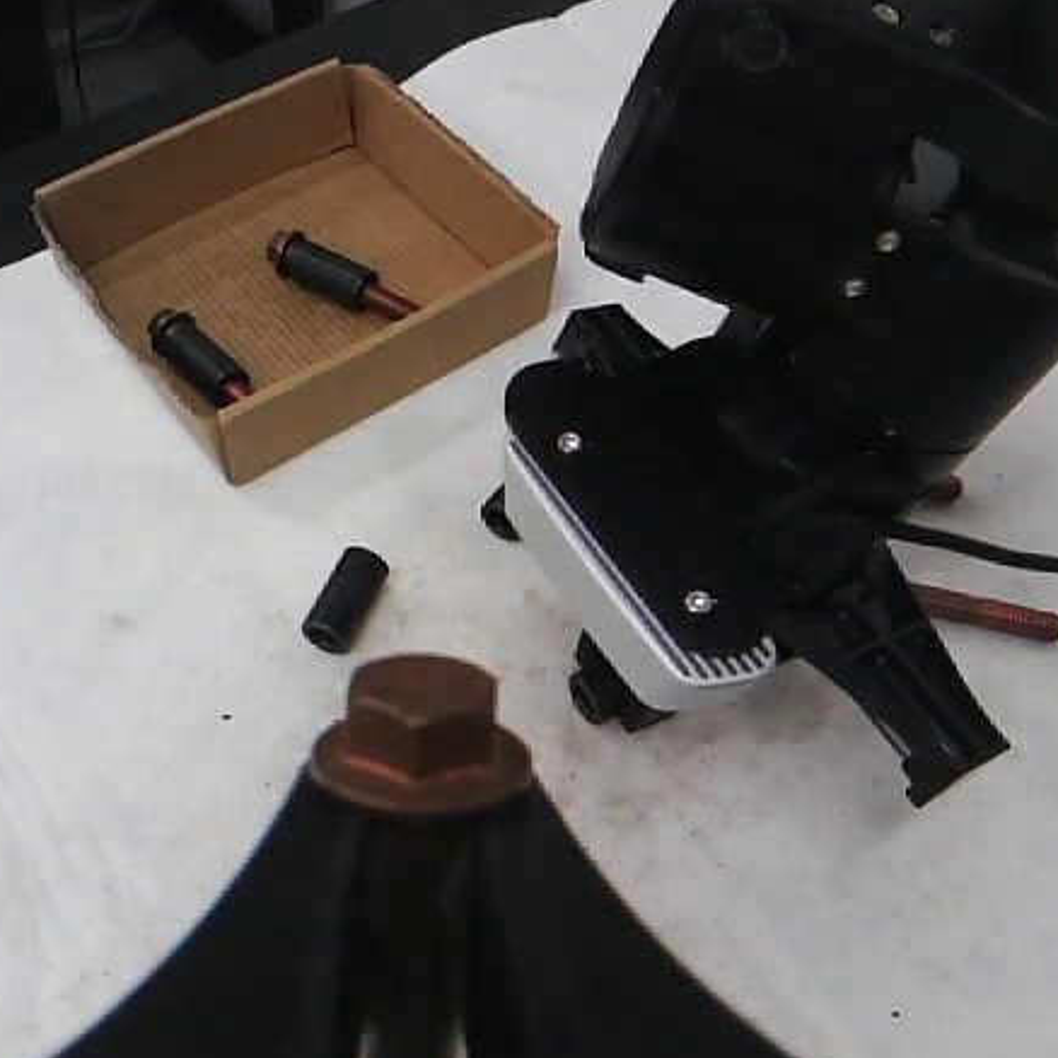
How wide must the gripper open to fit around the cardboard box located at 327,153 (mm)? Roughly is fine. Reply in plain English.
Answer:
Somewhere near 163 mm.
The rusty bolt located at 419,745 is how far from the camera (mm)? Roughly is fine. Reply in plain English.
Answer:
102 mm.
